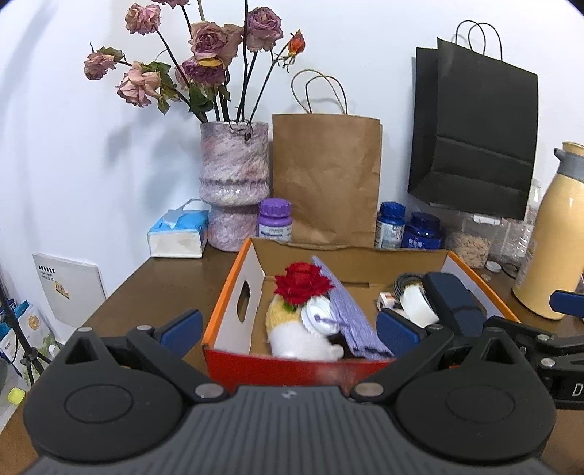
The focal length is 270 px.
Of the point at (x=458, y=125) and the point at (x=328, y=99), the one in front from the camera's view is the point at (x=458, y=125).
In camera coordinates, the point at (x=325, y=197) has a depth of 48.7 cm.
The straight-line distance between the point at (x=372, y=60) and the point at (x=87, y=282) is 101.5 cm.
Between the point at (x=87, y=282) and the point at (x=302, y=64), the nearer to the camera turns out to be the point at (x=302, y=64).
